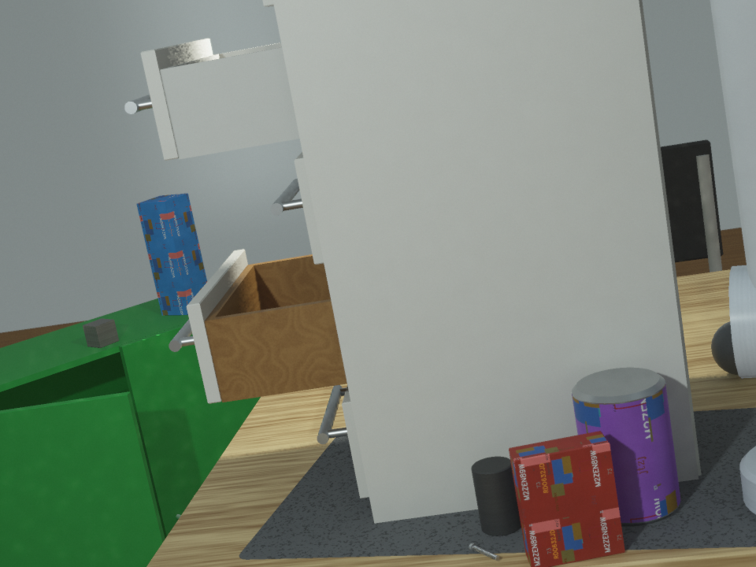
Measure the can near (633, 439) to the cylinder near (496, 496), straight line. A rough figure will do.
Answer: 12 cm
Depth check: which is nearer the camera, the box near (567, 499) or the spot at pixel (20, 452)?
Answer: The box near (567, 499)
Length of the straight line joining the box near (567, 499) and the bolt near (483, 551)? A rough figure will do.
Answer: 9 cm
Estimate how far from the lens the can near (633, 439) is. A rough figure will do.
Answer: 92 cm
Between the spot at pixel (138, 443) and the spot at pixel (479, 473), which is nearer the lens?
Answer: The spot at pixel (479, 473)
